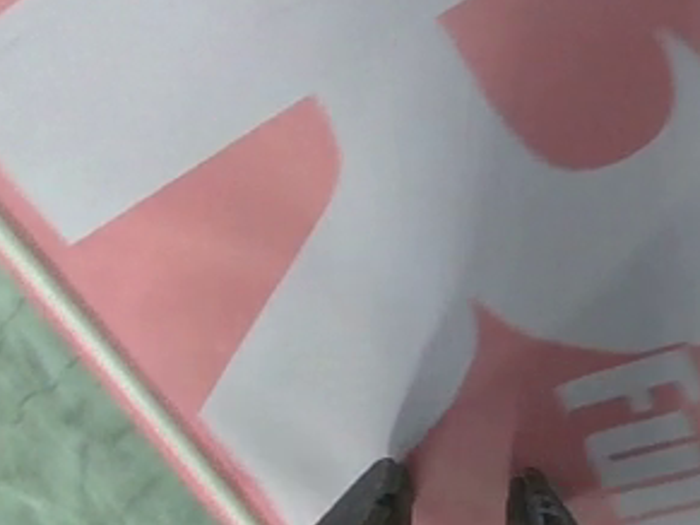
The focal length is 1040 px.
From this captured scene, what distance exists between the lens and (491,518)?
0.492 ft

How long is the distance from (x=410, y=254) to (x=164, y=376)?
0.044 meters

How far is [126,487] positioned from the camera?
0.177 metres

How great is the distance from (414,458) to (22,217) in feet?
0.208

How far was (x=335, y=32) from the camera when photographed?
0.413ft

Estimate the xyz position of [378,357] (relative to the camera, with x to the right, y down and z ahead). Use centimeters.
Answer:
(0.4, 1.3, 14.3)

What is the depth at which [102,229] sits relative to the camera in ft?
0.482

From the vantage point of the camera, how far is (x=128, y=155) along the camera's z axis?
140 millimetres

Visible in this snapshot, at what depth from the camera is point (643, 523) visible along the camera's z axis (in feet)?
0.468

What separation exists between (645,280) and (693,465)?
1.14 inches

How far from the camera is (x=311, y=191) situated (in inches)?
5.32

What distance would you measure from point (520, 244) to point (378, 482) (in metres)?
0.035

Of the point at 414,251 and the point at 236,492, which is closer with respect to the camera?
the point at 414,251

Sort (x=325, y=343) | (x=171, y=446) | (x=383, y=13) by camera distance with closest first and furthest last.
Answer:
(x=383, y=13) → (x=325, y=343) → (x=171, y=446)

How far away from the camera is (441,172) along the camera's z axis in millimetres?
129

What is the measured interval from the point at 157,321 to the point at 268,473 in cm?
2.8

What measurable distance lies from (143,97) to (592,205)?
57 mm

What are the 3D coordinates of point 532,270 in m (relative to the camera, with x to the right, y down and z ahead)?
(0.024, 0.001, 0.132)

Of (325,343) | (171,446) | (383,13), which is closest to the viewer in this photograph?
(383,13)

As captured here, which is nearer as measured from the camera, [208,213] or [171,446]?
[208,213]

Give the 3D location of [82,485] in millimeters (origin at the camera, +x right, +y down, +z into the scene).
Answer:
(-44, 38, 179)

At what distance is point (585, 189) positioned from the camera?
0.413 feet

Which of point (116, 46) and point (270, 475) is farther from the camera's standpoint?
point (270, 475)
